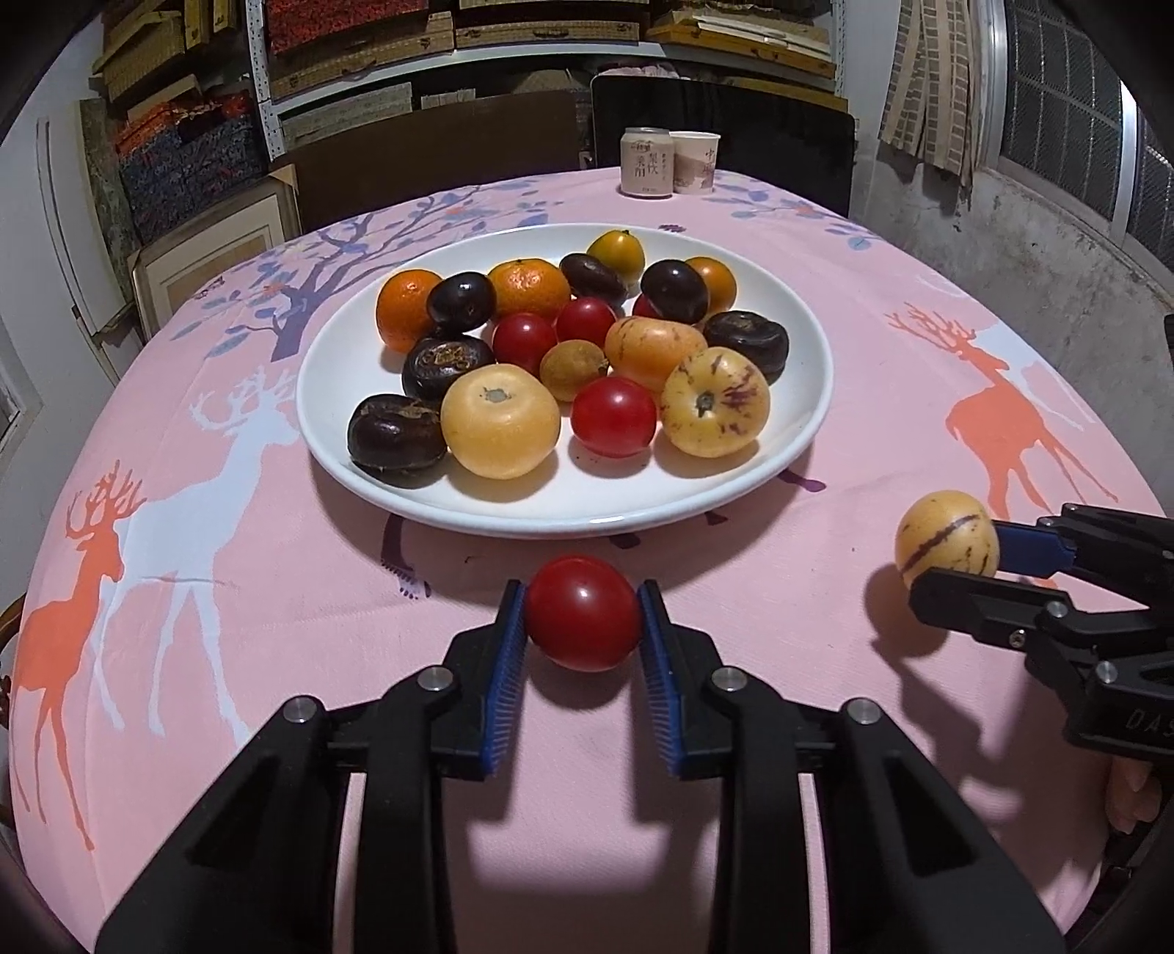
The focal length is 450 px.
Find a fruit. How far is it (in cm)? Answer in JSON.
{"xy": [715, 402], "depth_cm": 14.8}
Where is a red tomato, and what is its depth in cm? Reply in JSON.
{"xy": [580, 610], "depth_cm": 10.4}
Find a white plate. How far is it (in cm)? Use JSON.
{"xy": [580, 494], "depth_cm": 16.4}
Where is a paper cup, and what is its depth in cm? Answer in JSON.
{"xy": [695, 150], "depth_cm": 43.3}
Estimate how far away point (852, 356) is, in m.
0.237
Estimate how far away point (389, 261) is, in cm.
35.6
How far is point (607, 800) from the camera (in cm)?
10.2
